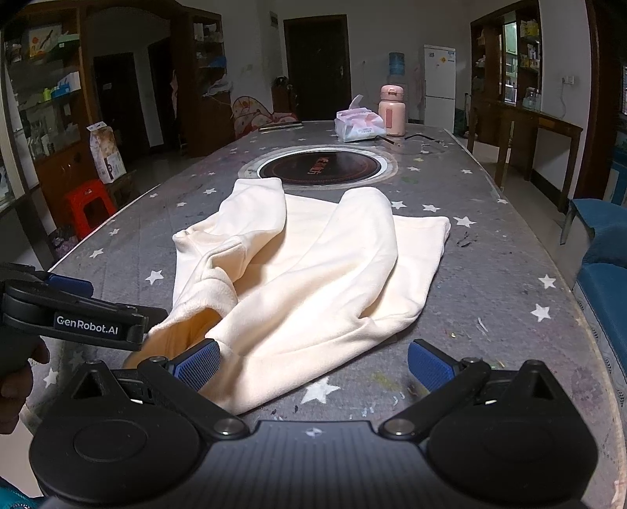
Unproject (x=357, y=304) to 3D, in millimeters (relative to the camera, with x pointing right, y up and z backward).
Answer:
(30, -22, -195)

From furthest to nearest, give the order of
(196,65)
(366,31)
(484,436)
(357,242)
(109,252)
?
(366,31)
(196,65)
(109,252)
(357,242)
(484,436)

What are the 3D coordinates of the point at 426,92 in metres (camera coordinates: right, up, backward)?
(1.633, 2.578, -3.406)

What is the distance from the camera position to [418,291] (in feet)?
0.730

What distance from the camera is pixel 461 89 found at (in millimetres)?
3439

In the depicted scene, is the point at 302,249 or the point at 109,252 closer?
the point at 302,249

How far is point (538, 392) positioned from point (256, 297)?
0.173m

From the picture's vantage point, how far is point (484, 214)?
1.128ft

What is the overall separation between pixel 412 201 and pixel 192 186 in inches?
15.41

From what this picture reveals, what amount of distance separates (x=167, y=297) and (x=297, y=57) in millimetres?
4928

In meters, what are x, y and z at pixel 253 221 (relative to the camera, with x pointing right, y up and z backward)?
(-0.070, 0.057, -0.332)

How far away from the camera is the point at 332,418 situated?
0.156 m

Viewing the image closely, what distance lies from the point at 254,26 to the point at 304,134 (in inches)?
149.73

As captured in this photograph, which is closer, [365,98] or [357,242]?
[357,242]

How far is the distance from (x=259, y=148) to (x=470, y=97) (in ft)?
14.831

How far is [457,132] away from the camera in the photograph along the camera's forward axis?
370.4 cm

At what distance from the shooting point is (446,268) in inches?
10.21

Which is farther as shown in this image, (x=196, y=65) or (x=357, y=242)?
(x=196, y=65)

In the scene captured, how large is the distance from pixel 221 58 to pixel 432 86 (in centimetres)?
304.9

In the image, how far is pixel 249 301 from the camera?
19.1 centimetres

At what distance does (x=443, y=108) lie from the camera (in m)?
3.471

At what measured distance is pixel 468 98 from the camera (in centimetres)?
348.7

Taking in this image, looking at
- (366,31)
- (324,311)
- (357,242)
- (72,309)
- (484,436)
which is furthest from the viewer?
(366,31)
